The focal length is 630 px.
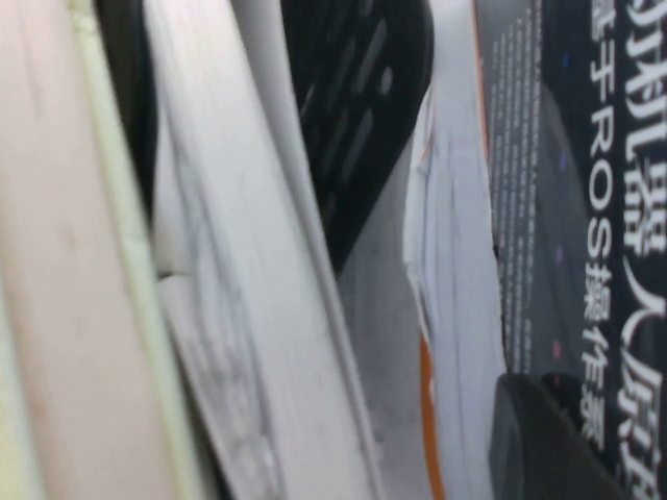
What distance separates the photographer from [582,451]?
0.268ft

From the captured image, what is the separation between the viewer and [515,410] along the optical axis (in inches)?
3.84

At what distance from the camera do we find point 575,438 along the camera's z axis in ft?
0.279
